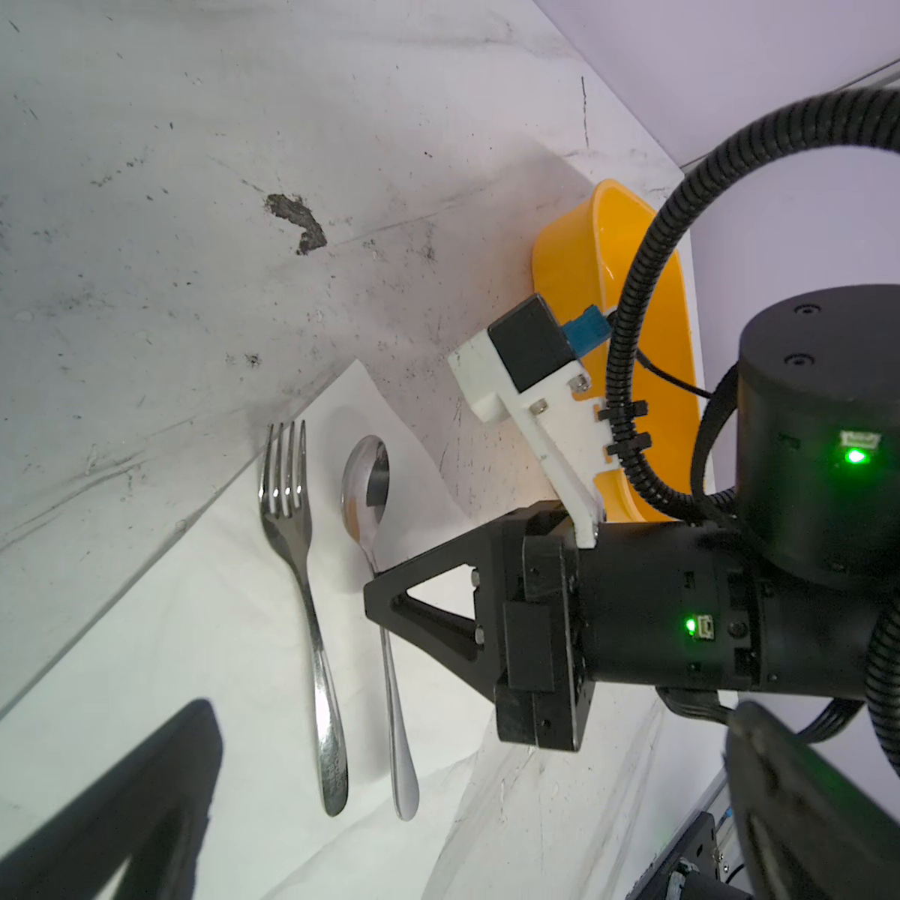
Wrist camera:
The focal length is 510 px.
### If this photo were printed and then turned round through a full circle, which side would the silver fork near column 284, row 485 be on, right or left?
Left

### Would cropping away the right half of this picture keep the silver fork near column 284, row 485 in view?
Yes

